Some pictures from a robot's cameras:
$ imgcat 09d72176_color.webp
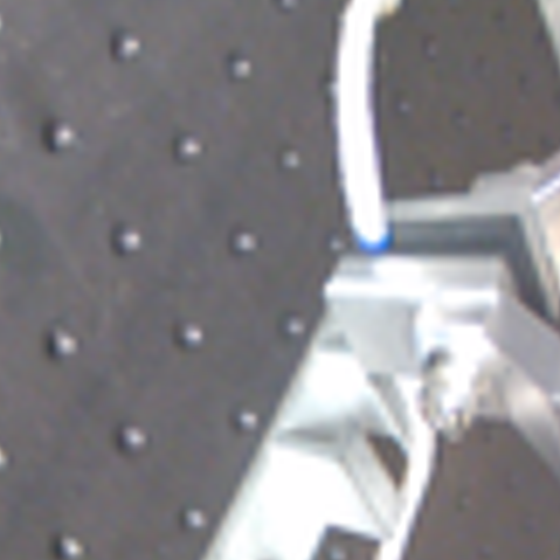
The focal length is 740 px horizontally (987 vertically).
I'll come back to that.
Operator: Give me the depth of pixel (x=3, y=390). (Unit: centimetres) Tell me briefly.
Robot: About 16 centimeters.
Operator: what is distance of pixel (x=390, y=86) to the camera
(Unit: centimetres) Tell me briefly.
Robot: Depth: 25 centimeters.
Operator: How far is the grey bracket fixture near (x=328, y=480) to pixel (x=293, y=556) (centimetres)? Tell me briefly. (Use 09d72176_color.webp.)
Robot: Looks like 3 centimeters.
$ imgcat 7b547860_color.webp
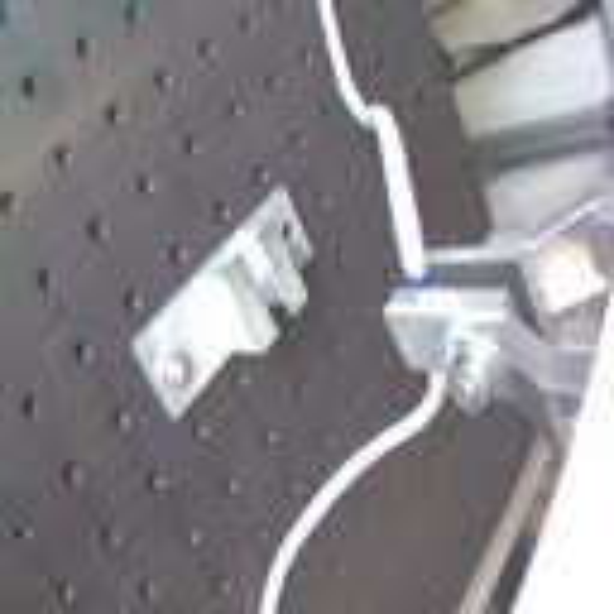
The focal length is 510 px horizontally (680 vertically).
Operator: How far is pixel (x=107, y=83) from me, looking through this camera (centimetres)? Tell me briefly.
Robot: Roughly 19 centimeters.
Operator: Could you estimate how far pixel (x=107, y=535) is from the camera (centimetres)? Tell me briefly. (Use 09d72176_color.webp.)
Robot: About 18 centimeters.
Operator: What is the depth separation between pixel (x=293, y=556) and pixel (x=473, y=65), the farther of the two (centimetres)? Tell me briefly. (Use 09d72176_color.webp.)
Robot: Pixel (x=473, y=65) is 7 centimeters farther back.
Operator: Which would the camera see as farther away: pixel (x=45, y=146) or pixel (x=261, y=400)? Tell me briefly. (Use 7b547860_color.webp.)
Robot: Farther: pixel (x=261, y=400)
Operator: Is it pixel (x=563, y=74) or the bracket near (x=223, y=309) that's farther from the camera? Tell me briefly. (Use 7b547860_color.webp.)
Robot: The more distant is pixel (x=563, y=74).
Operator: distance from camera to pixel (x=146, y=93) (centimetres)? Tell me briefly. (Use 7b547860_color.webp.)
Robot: Roughly 20 centimeters.
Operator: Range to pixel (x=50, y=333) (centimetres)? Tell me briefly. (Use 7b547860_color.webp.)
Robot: Around 18 centimeters.
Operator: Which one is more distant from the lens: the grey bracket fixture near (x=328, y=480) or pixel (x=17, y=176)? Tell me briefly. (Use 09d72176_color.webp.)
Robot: The grey bracket fixture near (x=328, y=480) is deeper.
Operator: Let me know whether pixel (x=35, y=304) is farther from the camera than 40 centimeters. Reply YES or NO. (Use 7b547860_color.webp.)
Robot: NO
